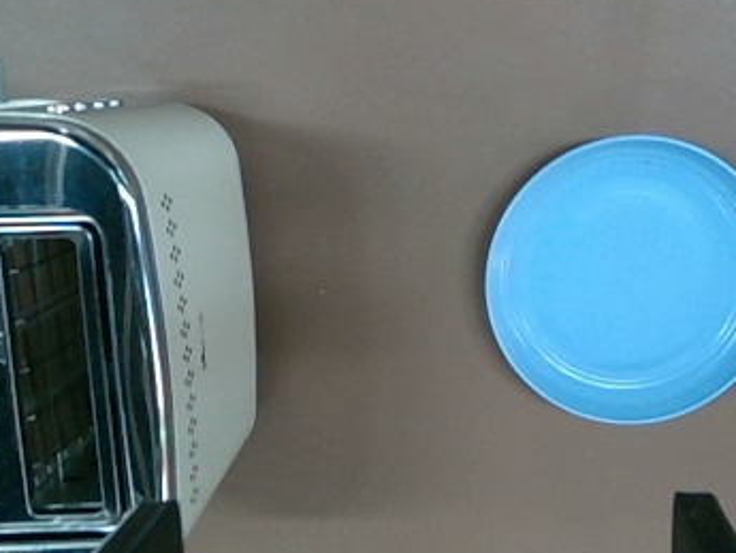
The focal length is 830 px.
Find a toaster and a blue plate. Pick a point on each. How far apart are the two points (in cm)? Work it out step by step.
Toaster: pixel (37, 265), depth ≈ 39.6 cm
Blue plate: pixel (634, 276), depth ≈ 56.8 cm
Gap in the image plane ≈ 31.9 cm
Depth gap = 56.8 - 39.6 = 17.2 cm
Total distance = √(gap in the image plane² + depth gap²) = √(31.9² + 17.2²) = 36.2 cm
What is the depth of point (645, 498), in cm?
60.2
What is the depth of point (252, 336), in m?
0.544
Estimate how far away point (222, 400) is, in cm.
48.0
